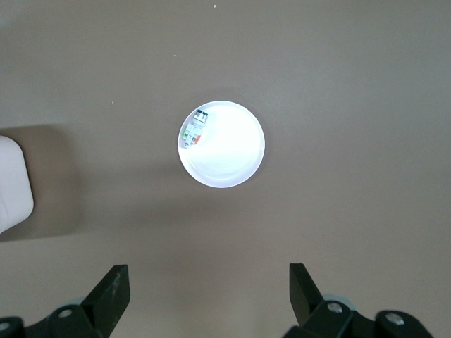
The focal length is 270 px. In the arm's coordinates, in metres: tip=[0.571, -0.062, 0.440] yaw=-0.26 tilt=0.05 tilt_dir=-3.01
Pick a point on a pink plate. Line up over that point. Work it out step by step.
Pink plate: pixel (232, 161)
Where the gripper would land: (229, 170)
Error right in the picture ≈ 0.007 m
Error up in the picture ≈ 0.020 m
Picture right, in the arm's axes = (cos(yaw), sin(yaw)) = (cos(-0.26), sin(-0.26)) = (0.966, -0.257)
Picture up, in the arm's axes = (-sin(yaw), cos(yaw)) = (0.257, 0.966)
Move = error right × picture right + error up × picture up = 0.007 × (0.966, -0.257) + 0.020 × (0.257, 0.966) = (0.012, 0.018) m
New position = tip + move = (0.571, -0.062) + (0.012, 0.018) = (0.583, -0.044) m
Distance to move = √(0.012² + 0.018²) = 0.022 m
Lined up already (within 0.02 m)? 0.022 ≥ 0.02, so no
